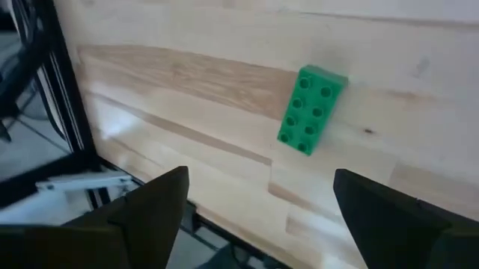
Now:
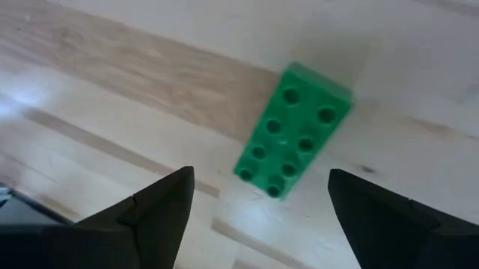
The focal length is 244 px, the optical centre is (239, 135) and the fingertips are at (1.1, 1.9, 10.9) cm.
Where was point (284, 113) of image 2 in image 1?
[302, 94]
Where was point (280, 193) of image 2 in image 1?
[306, 147]
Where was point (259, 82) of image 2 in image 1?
[290, 80]
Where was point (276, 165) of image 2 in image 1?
[301, 128]
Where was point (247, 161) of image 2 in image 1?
[284, 129]
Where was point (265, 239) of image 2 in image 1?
[306, 196]
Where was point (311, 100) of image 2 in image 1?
[316, 84]
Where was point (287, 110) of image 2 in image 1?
[303, 92]
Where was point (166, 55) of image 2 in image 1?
[234, 71]
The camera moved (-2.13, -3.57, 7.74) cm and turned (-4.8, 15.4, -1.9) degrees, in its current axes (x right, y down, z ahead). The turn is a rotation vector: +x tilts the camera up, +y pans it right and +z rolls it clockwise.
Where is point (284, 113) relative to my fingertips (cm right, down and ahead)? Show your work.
In image 1: (302, 94)
Lens distortion: small
Without the rotation = (302, 94) rotated by (4.8, -15.4, 1.9) degrees = (237, 75)
Parallax in x = 237 - 284 = -47 px
Pixels from centre = 237 - 239 = -2 px
Depth = (focal length · move right - pixels from centre · move ahead) / parallax = (244 · (-2.13) - (-2) · 7.74) / (-47) = (-519.72 - (-15.48)) / (-47) = -504.24 / (-47) = 10.7 cm
Right of the camera = (x - centre x) · depth / focal length = (284 - 239) · 10.7 / 244 = 2.0 cm
Down from the camera = (y - centre y) · depth / focal length = (113 - 135) · 10.7 / 244 = -1.0 cm
From the fingertips = (right, down, depth) - fingertips = (2.0, -1.0, 10.7) - (1.1, 1.9, 10.9) = (0.9, -2.9, -0.2) cm
Would closing now pinch that exact spot? no
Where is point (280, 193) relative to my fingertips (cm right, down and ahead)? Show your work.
In image 1: (306, 147)
Lens distortion: small
Without the rotation = (306, 147) rotated by (4.8, -15.4, 1.9) degrees = (239, 127)
Parallax in y = 127 - 193 = -66 px
Pixels from centre = 127 - 135 = -8 px
Depth = (focal length · move down - pixels from centre · move ahead) / parallax = (244 · (-3.57) - (-8) · 7.74) / (-66) = (-871.08 - (-61.92)) / (-66) = -809.16 / (-66) = 12.3 cm
Right of the camera = (x - centre x) · depth / focal length = (280 - 239) · 12.3 / 244 = 2.1 cm
Down from the camera = (y - centre y) · depth / focal length = (193 - 135) · 12.3 / 244 = 2.9 cm
From the fingertips = (right, down, depth) - fingertips = (2.1, 2.9, 12.3) - (1.1, 1.9, 10.9) = (1.0, 1.0, 1.4) cm
Would closing now pinch that exact spot? maybe
